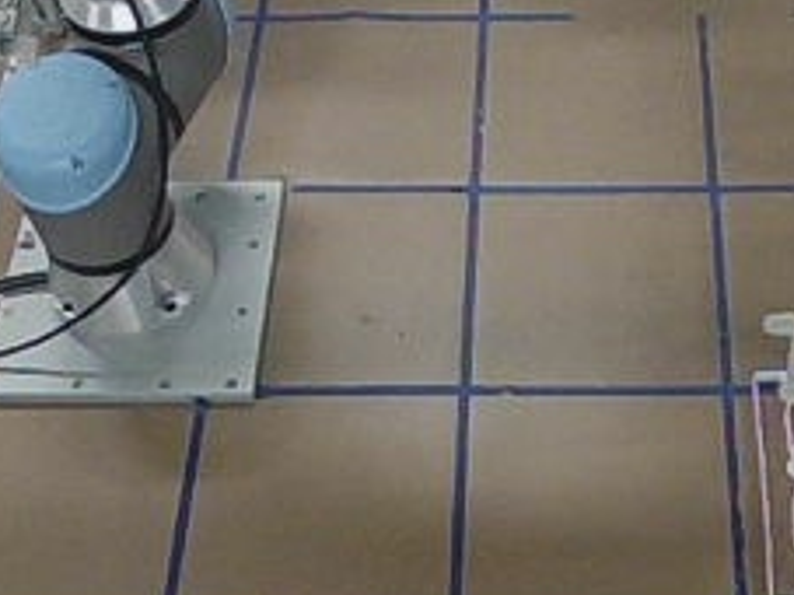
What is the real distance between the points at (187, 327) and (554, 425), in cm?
35.5
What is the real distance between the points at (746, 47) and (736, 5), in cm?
6.1
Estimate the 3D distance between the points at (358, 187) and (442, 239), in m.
0.111
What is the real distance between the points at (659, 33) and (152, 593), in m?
0.793
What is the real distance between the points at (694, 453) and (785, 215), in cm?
28.4
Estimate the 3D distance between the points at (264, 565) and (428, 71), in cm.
58.8
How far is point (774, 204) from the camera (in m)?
1.287
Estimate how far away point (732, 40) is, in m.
1.396
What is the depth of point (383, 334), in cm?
121.4
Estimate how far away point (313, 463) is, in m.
1.146
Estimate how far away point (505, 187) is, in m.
1.301
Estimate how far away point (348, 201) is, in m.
1.294
